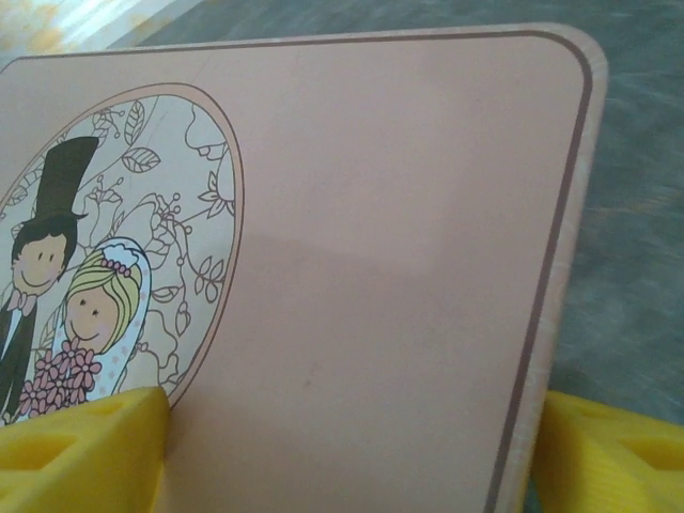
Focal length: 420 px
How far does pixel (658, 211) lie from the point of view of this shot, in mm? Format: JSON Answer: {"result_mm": 143}
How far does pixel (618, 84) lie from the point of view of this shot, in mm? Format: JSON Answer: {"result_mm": 162}
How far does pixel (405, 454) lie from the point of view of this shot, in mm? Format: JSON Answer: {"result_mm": 74}
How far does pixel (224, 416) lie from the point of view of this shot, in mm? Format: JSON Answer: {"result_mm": 89}
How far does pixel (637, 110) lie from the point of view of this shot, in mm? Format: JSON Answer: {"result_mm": 156}
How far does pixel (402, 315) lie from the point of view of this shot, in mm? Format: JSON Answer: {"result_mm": 82}
